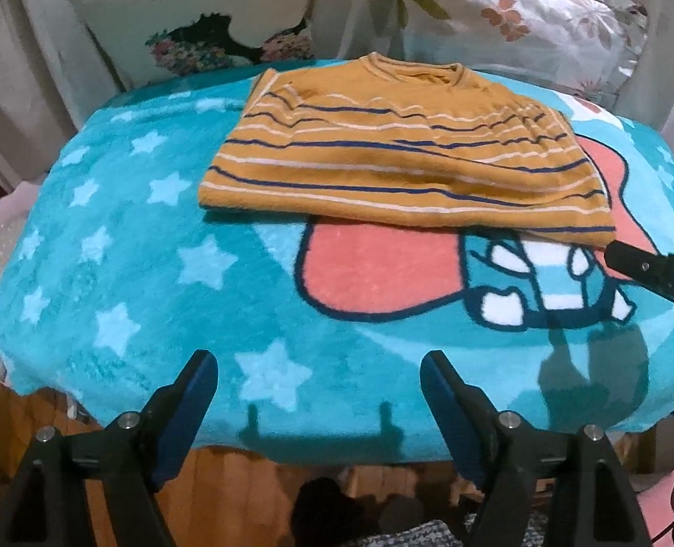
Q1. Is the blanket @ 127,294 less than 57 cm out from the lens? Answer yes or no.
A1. Yes.

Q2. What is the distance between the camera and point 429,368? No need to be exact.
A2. That's 11 cm.

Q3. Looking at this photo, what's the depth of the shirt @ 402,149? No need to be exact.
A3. It's 25 cm away.

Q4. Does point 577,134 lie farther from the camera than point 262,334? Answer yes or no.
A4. Yes.

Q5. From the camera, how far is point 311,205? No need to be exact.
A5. Somewhere near 26 cm.

